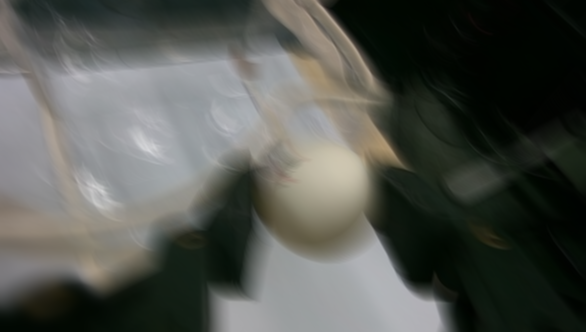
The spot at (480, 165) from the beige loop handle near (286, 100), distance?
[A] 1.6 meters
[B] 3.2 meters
[A] 1.6 meters

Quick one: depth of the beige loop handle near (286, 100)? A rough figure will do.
0.2 meters

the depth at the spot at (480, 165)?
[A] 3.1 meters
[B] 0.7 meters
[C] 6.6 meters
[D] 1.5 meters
[D] 1.5 meters

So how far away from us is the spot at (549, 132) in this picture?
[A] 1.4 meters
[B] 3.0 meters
[A] 1.4 meters

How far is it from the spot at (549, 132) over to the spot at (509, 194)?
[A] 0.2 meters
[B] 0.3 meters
[B] 0.3 meters

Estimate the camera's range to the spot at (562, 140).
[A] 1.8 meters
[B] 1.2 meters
[B] 1.2 meters

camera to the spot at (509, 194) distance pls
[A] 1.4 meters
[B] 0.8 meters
[A] 1.4 meters

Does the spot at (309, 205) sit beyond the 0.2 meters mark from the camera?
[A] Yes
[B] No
[B] No

